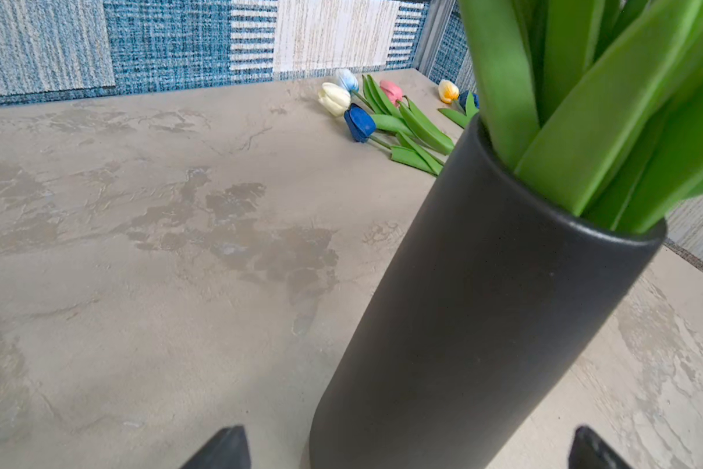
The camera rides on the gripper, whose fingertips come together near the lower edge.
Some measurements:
Question: What lateral correction lines the TCP up with the black cylindrical vase?
Options: right by 0.030 m | left by 0.030 m
Answer: right by 0.030 m

Question: Please tell me if, in the camera image, the end effector must shift up or down to be aimed at the black cylindrical vase.
Options: up | down
Answer: up

Question: How much more must the gripper move forward for its fingers to be level with the black cylindrical vase?
Options: 0.014 m | 0.033 m | 0.021 m
Answer: 0.033 m

